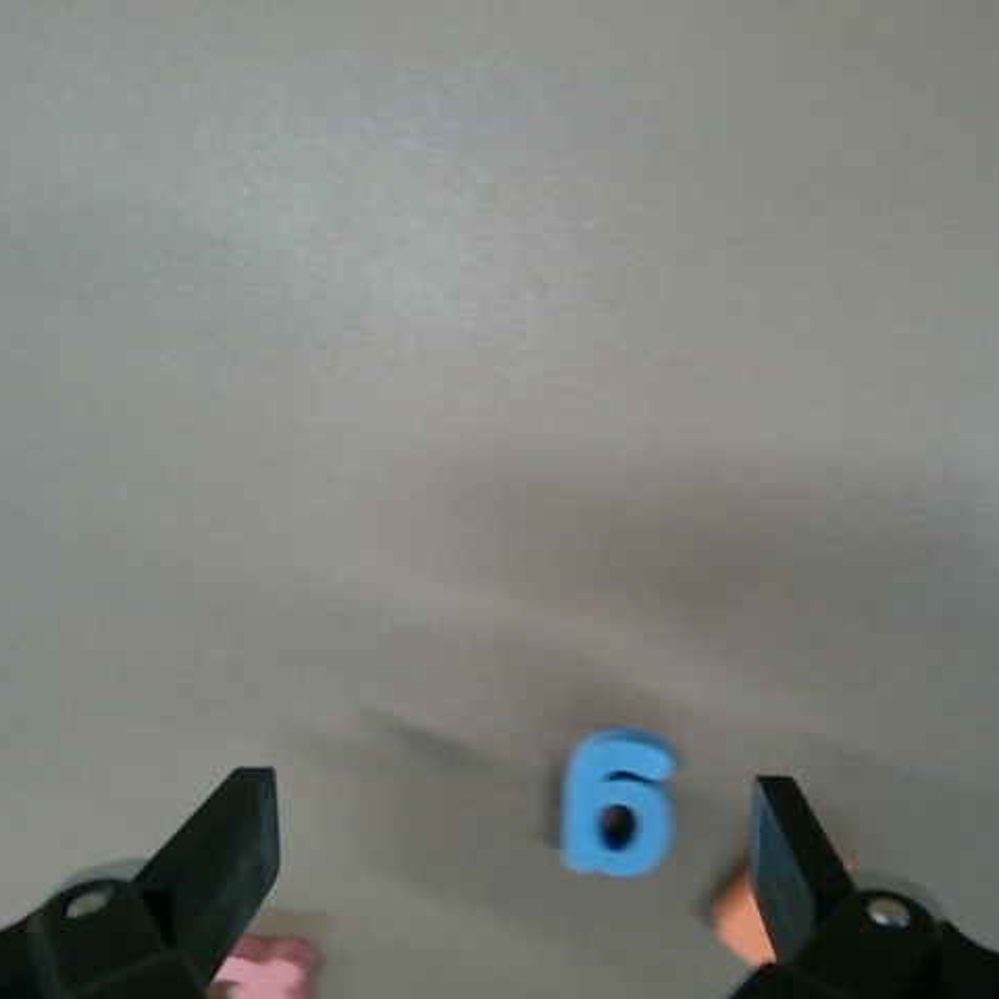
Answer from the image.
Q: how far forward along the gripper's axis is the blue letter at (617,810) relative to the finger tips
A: ~2.5 cm
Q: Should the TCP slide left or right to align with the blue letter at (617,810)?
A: right
